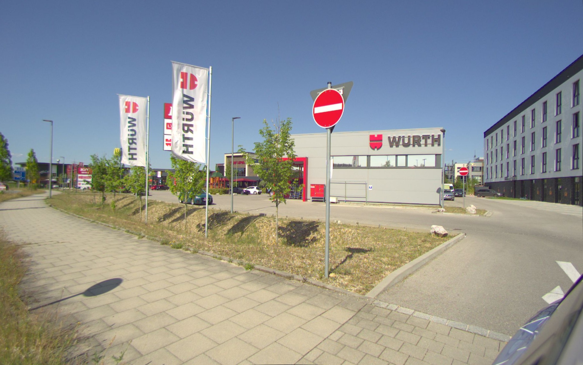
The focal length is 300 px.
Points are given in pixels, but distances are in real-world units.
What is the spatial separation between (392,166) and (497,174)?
47.8 metres

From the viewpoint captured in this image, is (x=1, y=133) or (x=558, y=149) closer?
(x=1, y=133)

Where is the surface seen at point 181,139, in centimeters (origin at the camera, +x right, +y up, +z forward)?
(-449, 161, 1276)

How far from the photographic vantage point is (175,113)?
12649 millimetres

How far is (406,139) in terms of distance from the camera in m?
27.1

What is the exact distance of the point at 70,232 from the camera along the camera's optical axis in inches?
332

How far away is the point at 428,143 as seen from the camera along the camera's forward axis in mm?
26391

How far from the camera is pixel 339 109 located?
4.67 m

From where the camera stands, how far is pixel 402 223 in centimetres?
1445

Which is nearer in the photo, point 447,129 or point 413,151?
point 447,129

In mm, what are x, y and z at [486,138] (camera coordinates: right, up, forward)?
(47228, 9286, 71439)

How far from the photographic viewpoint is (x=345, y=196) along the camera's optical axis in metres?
29.2

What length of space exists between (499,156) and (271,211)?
60931 millimetres

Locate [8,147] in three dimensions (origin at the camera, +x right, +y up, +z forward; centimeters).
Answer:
(-3023, 327, 3260)

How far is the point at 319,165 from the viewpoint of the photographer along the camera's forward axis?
30.3m

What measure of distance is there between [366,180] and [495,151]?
5101cm

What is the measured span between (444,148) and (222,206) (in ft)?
63.4

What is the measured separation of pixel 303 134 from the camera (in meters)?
31.0

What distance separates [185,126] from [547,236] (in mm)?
14279

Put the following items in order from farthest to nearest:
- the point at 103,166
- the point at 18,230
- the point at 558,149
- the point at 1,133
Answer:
the point at 558,149 > the point at 1,133 > the point at 103,166 > the point at 18,230

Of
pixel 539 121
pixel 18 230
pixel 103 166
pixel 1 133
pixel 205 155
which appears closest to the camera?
pixel 18 230

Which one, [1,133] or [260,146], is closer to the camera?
[260,146]

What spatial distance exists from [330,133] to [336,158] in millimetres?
2421
